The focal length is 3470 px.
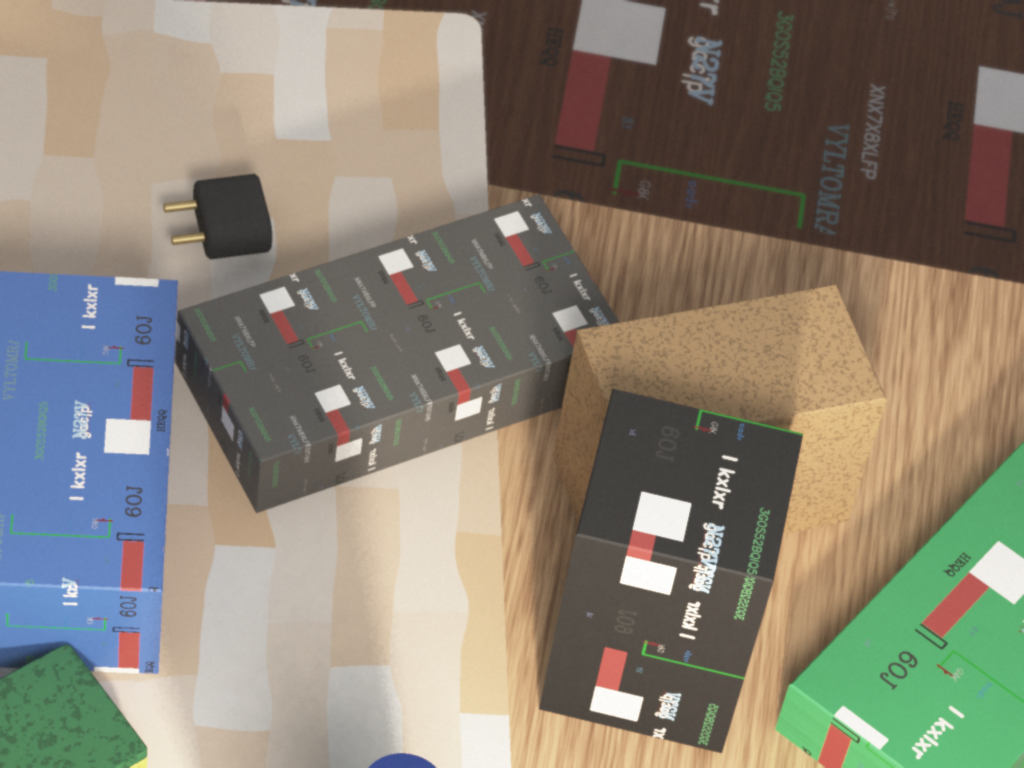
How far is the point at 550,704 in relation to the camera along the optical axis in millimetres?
1437

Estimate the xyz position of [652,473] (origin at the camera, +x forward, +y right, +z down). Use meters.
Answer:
(1.359, 0.055, 0.035)

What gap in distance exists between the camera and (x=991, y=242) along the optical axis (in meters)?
2.668

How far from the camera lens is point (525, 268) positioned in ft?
5.020

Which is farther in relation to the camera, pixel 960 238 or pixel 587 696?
pixel 960 238

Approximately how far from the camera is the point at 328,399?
1.476 metres

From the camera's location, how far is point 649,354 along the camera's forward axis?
56.85 inches

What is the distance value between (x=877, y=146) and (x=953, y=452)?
1.193m

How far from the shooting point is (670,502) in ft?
4.435

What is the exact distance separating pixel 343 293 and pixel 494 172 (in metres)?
1.154

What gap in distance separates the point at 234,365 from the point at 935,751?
0.338 m

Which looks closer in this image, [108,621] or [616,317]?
[108,621]

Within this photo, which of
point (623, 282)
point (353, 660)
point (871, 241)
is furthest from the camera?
point (871, 241)

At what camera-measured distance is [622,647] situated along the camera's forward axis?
1392mm

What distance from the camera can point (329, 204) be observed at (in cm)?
159.1

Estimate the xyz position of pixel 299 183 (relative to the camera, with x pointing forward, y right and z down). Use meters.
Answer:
(1.597, -0.098, -0.092)

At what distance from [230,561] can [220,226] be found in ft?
0.547
